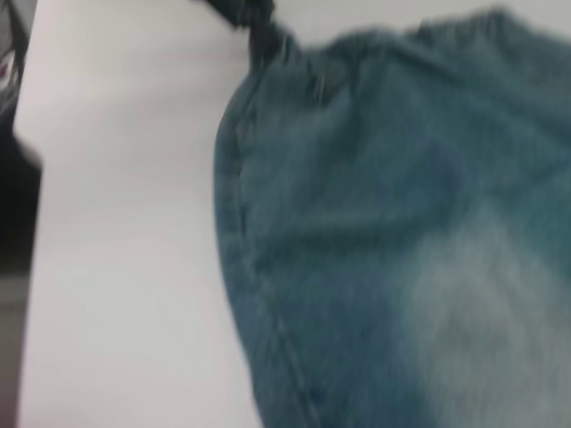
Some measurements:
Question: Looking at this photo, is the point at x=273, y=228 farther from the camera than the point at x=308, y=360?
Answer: Yes

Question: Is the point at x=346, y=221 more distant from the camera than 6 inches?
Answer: Yes

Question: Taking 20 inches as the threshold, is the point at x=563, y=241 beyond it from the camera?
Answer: No

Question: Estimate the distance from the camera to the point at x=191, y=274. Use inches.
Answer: 14.2 inches

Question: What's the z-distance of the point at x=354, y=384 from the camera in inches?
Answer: 11.7 inches

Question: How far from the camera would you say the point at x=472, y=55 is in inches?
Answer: 20.1 inches

